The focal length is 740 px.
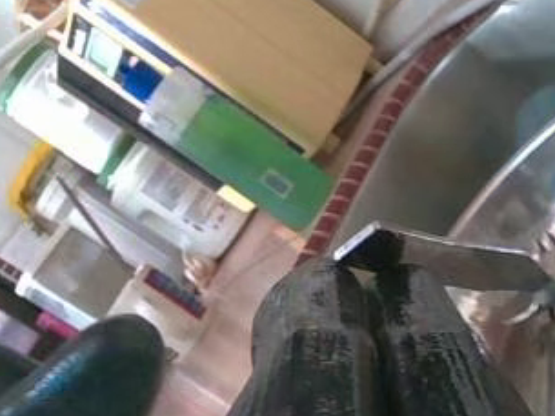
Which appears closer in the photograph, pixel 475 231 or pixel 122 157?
pixel 475 231

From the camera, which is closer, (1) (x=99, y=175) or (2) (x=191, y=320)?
(2) (x=191, y=320)

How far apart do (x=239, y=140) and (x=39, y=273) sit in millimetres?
427

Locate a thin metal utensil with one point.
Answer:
(483, 260)

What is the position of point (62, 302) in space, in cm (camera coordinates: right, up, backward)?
(-26.4, -11.8, -91.4)

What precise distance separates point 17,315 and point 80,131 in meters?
0.40

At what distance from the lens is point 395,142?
2.044 feet

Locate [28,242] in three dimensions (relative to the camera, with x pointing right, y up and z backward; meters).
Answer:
(-0.398, -0.057, -1.193)

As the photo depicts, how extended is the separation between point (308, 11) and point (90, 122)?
342 millimetres

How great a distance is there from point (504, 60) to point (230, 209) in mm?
444

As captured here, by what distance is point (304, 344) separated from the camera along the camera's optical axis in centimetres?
6.8

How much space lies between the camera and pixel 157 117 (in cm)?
60.1

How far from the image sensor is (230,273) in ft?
2.72

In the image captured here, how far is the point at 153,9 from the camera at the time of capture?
2.157 ft

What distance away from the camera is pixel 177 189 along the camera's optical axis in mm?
936

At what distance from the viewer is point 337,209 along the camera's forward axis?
0.59 m

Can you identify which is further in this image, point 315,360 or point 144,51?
point 144,51

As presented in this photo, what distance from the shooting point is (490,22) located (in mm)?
578
